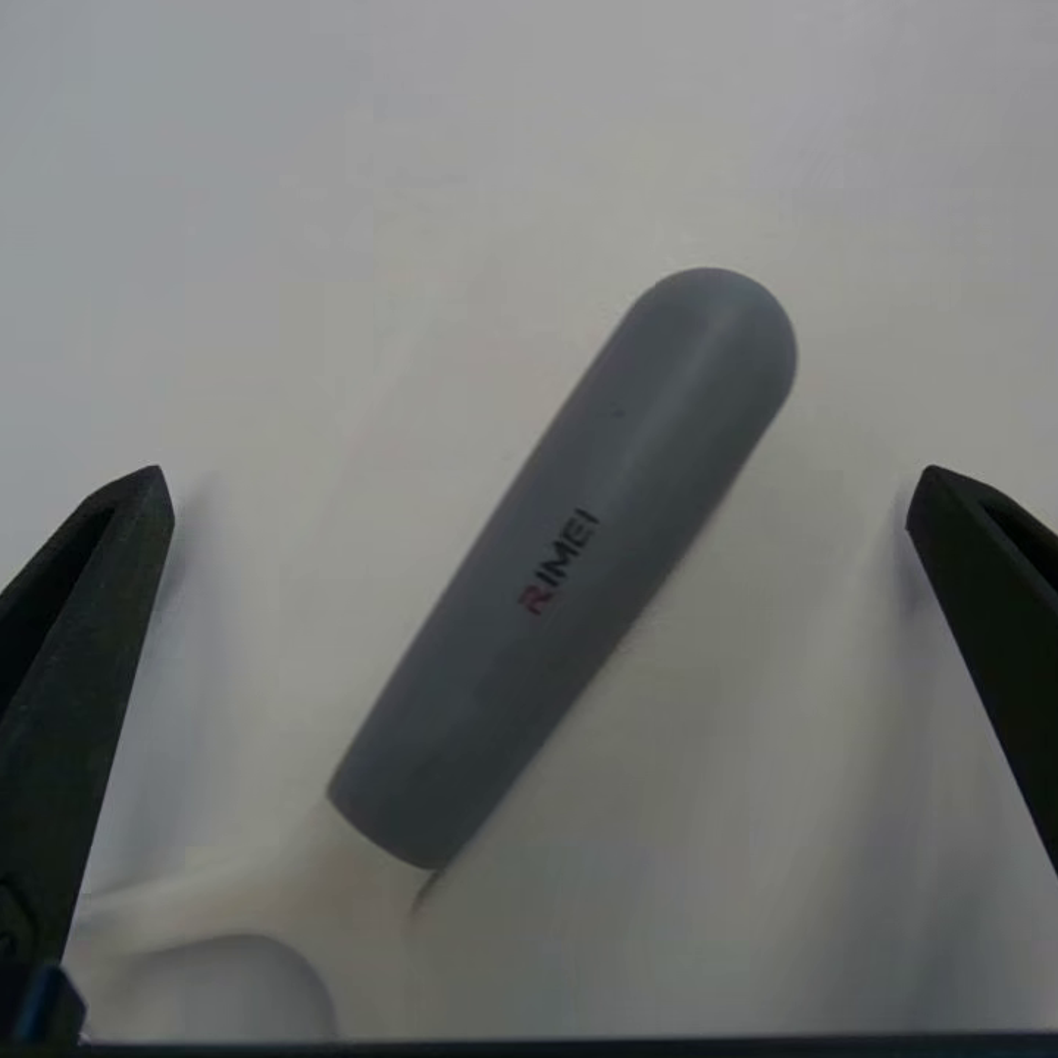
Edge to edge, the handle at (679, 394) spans 23 mm.
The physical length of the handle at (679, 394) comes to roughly 88 mm.
